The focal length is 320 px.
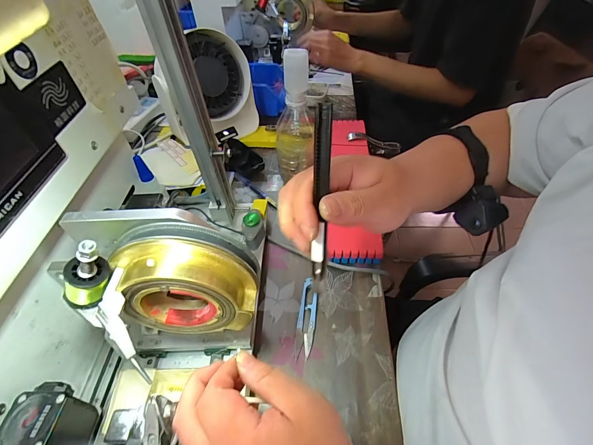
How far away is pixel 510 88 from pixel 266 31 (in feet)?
2.429

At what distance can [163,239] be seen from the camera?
0.769 ft

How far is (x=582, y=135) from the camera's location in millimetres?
233

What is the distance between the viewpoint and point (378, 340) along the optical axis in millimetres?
381

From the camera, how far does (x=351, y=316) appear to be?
15.85 inches

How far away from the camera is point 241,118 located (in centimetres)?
65.6

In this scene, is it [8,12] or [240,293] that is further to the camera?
[240,293]

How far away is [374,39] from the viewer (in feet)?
3.327

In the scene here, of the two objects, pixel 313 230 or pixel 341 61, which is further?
pixel 341 61

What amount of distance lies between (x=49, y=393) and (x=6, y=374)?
41 millimetres

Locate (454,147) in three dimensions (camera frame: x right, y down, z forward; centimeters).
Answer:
(16.1, -7.5, 31.2)

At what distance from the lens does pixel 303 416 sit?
0.634 ft

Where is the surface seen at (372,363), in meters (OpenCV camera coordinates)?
(0.088, 0.163, 0.362)

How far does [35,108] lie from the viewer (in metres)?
0.252

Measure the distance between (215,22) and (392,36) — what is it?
588mm

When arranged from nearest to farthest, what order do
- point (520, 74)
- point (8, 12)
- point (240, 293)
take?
point (8, 12), point (240, 293), point (520, 74)

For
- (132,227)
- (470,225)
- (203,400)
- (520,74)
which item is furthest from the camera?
(520,74)

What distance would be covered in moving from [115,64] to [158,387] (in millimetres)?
352

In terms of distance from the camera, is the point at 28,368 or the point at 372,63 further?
the point at 372,63

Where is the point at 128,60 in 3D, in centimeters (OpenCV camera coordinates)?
(-34.9, -33.7, 67.6)

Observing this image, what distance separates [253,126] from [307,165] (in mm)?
220

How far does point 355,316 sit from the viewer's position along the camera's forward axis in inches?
15.83

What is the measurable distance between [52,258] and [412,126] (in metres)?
0.859
